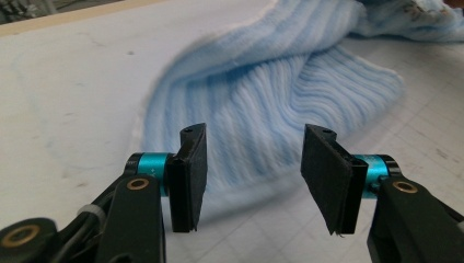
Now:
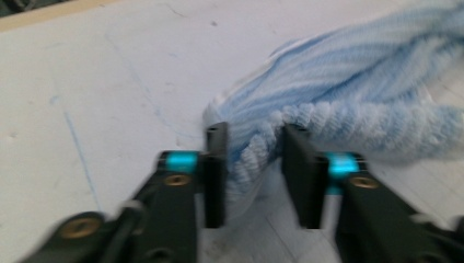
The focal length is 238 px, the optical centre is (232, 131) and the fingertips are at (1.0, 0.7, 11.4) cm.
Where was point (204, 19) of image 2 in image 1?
[121, 48]
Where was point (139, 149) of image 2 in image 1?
[19, 184]
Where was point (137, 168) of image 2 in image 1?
[12, 204]
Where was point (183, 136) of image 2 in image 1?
[72, 168]
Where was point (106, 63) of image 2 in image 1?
[4, 93]
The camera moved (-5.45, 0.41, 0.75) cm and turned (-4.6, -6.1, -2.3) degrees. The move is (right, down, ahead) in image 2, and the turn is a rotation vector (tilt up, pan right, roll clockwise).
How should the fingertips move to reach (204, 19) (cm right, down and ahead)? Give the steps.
Same point in image 1: (121, 48)
Lens distortion: small
Without the rotation = (121, 48) rotated by (4.6, 6.1, 2.3) degrees = (151, 26)
Parallax in x = 151 - 204 = -53 px
Pixels from centre = 151 - 232 = -81 px
Depth = (focal length × move right - pixels from centre × move ahead) / parallax = (238 × (-5.45) - (-81) × 0.75) / (-53) = (-1297.1 - (-60.75)) / (-53) = -1236.35 / (-53) = 23.3 cm
Right of the camera = (x - centre x) × depth / focal length = (204 - 232) × 23.3 / 238 = -2.7 cm
Down from the camera = (y - centre y) × depth / focal length = (19 - 131) × 23.3 / 238 = -11.0 cm
Offset = (right, down, depth) - fingertips = (-2.7, -11.0, 23.3) - (1.0, 0.7, 11.4) = (-3.7, -11.7, 11.9) cm
Between the fingers? no
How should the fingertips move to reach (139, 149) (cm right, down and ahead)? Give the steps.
Same point in image 1: (19, 184)
Lens distortion: small
Without the rotation = (19, 184) rotated by (4.6, 6.1, 2.3) degrees = (62, 154)
Parallax in x = 62 - 139 = -77 px
Pixels from centre = 62 - 232 = -170 px
Depth = (focal length × move right - pixels from centre × move ahead) / parallax = (238 × (-5.45) - (-170) × 0.75) / (-77) = (-1297.1 - (-127.5)) / (-77) = -1169.6 / (-77) = 15.2 cm
Right of the camera = (x - centre x) × depth / focal length = (139 - 232) × 15.2 / 238 = -5.9 cm
Down from the camera = (y - centre y) × depth / focal length = (149 - 131) × 15.2 / 238 = 1.1 cm
Offset = (right, down, depth) - fingertips = (-5.9, 1.1, 15.2) - (1.0, 0.7, 11.4) = (-6.9, 0.4, 3.8) cm
Between the fingers? no
